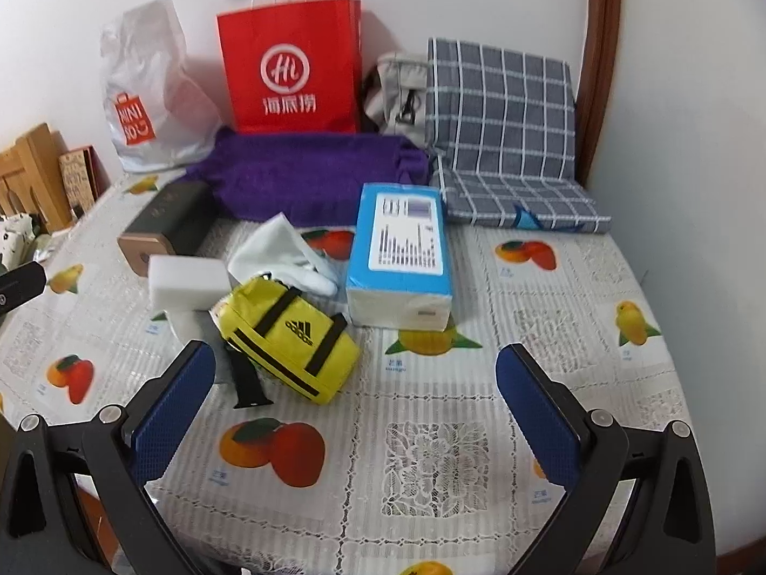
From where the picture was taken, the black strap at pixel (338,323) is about 267 mm away.
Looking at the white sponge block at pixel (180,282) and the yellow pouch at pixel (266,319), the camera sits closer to the yellow pouch.
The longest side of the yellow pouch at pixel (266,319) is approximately 109 mm.
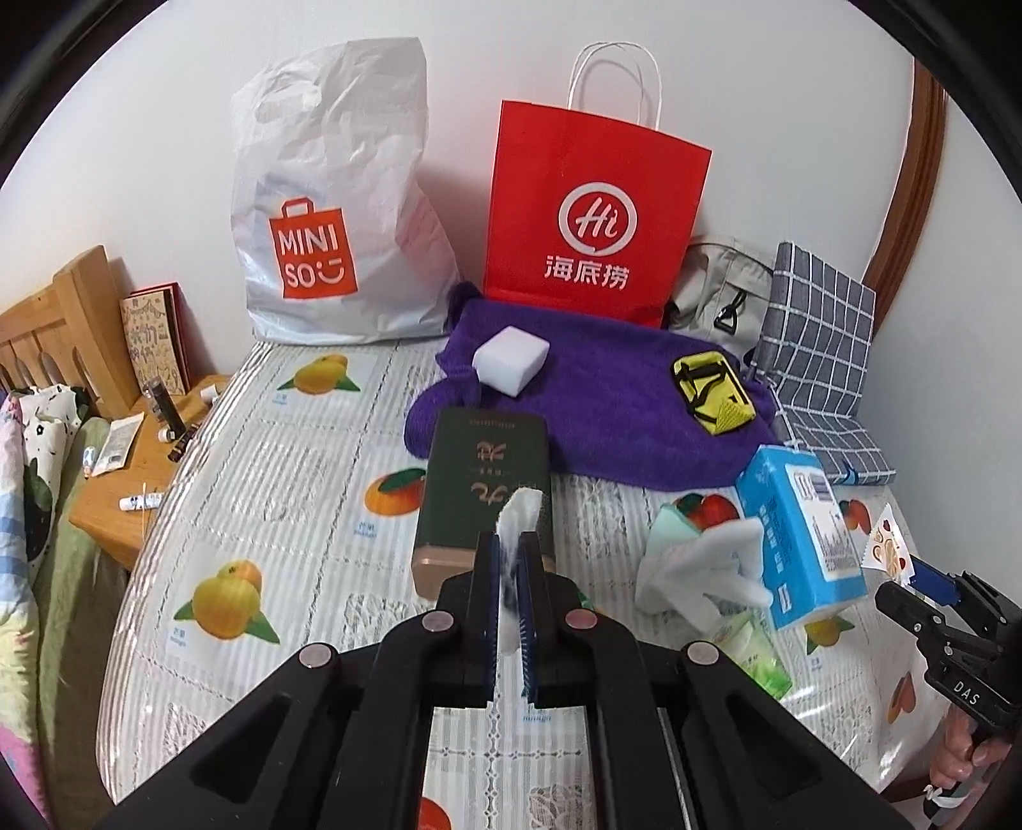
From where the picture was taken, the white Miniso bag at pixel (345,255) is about 302 mm away.
